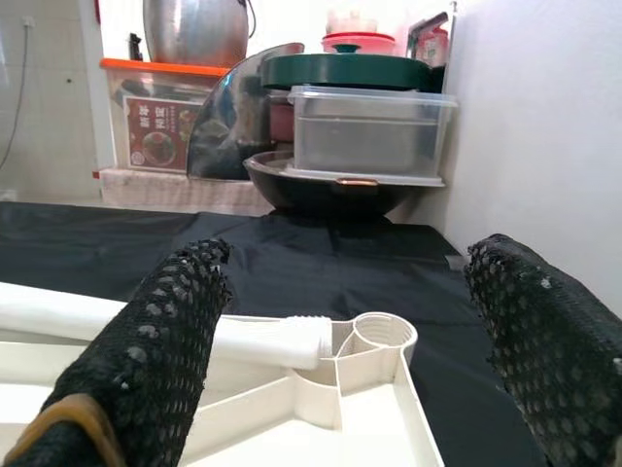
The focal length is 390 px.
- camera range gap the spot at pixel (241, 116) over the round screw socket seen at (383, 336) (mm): 684
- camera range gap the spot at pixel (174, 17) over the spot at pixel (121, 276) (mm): 554
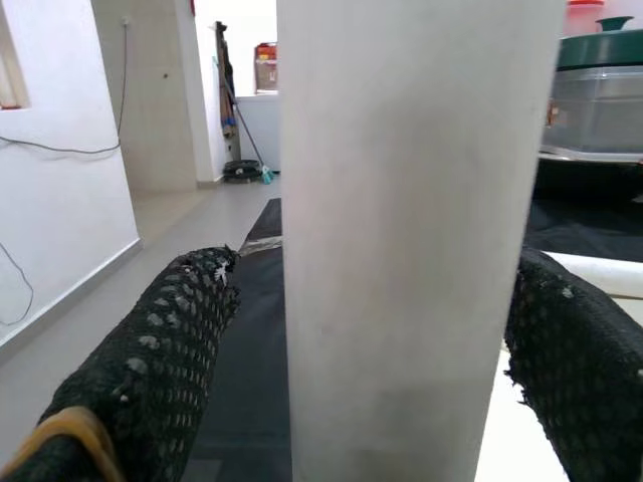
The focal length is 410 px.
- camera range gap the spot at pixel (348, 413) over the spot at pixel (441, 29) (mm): 22
